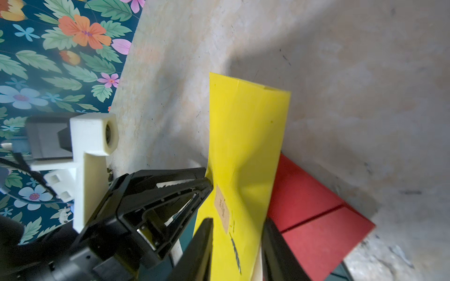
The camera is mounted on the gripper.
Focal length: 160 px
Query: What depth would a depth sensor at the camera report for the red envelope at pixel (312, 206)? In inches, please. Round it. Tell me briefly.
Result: 5 inches.
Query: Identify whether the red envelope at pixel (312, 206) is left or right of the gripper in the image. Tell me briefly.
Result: For the red envelope at pixel (312, 206), it's right.
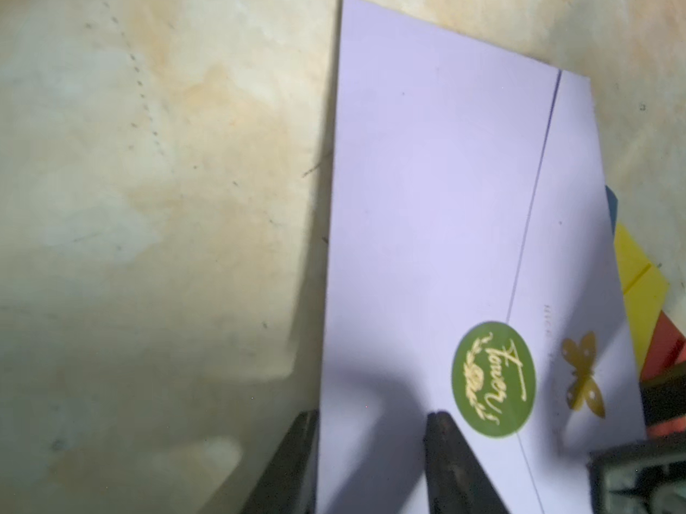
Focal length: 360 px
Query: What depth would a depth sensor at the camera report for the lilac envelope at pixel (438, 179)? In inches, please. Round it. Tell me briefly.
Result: 5 inches.
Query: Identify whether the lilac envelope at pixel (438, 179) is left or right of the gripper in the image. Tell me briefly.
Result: For the lilac envelope at pixel (438, 179), it's right.
